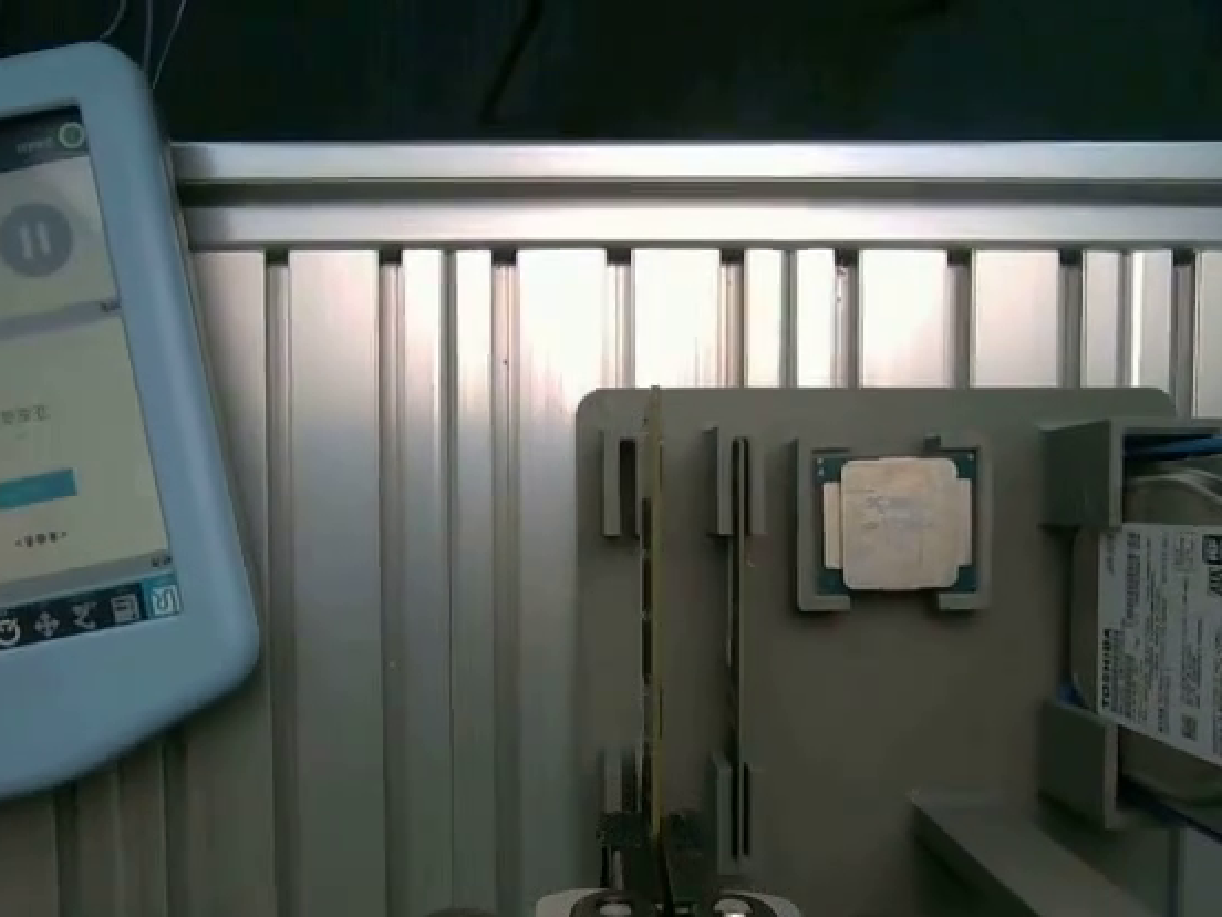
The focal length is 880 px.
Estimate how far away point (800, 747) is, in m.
0.30
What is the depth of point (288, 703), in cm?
30.8
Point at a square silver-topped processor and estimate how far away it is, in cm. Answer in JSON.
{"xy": [897, 526], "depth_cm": 28.6}
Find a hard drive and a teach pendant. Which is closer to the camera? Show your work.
Hard drive: pixel (1196, 645), depth ≈ 23.2 cm
Teach pendant: pixel (45, 421), depth ≈ 27.5 cm
Depths: 23.2 < 27.5
Answer: hard drive
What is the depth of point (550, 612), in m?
0.31
